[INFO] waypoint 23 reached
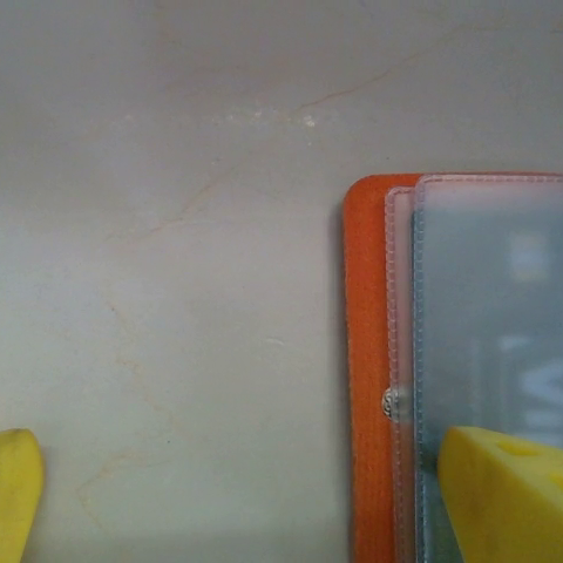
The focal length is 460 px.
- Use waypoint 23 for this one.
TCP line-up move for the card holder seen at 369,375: 3 cm to the right, 1 cm up
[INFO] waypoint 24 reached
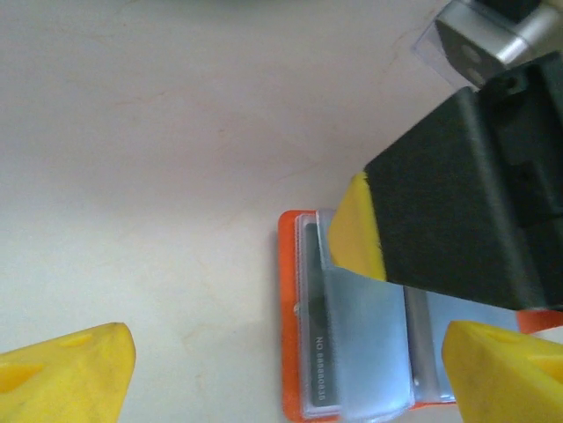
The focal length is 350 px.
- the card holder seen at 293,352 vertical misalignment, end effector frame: 6 cm down
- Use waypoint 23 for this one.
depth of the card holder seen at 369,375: 10 cm
